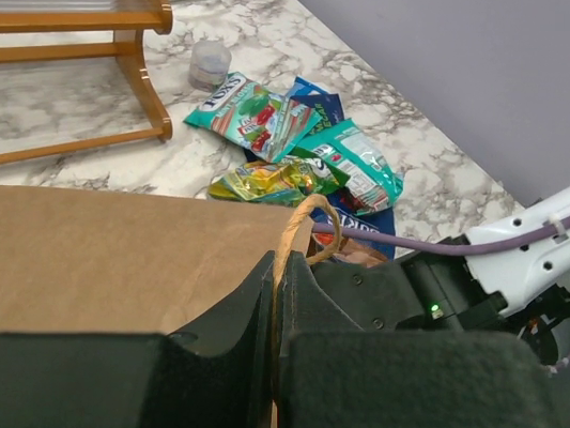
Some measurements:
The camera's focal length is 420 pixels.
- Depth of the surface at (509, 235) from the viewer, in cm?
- around 27.1 centimeters
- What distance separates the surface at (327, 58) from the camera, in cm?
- around 82.7 centimeters
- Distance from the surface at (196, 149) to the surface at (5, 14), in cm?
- around 25.4 centimeters
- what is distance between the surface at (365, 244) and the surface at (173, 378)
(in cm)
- around 54.4 centimeters
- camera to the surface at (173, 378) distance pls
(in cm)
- around 3.6 centimeters
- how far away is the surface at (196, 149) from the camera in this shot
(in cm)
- around 58.3 centimeters
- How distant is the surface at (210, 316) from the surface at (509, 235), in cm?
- around 24.6 centimeters
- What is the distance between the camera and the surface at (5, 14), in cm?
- around 38.9 centimeters
